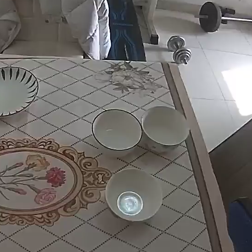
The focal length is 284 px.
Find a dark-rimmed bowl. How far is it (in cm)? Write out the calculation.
Location: (116, 129)
Opposite edges: (99, 113), (134, 147)
Size in pixels = √((134 - 99)² + (147 - 113)²) = 49 px
Real size ≈ 11.6 cm
Depth = focal length · real size / size in pixels = 284 · 11.6 / 49 = 67.2 cm
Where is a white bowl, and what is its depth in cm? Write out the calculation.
Location: (165, 128)
Opposite edges: (142, 116), (187, 134)
Size in pixels = √((187 - 142)² + (134 - 116)²) = 48 px
Real size ≈ 11.7 cm
Depth = focal length · real size / size in pixels = 284 · 11.7 / 48 = 69.2 cm
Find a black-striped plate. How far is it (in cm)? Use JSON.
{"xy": [6, 91], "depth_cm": 75.2}
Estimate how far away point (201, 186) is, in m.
0.633
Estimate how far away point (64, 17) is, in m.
1.283
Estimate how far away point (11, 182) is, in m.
0.589
